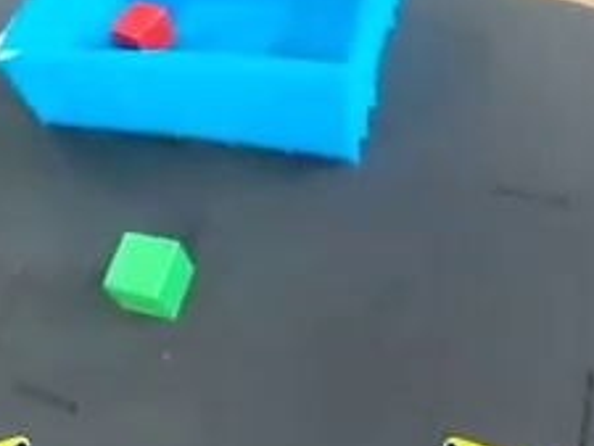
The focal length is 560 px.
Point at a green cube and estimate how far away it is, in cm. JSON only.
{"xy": [149, 275], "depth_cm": 25.6}
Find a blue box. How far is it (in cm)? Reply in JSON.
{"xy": [194, 112], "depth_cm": 29.7}
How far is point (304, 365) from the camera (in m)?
0.251
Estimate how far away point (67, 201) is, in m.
0.325
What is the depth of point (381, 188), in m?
0.286
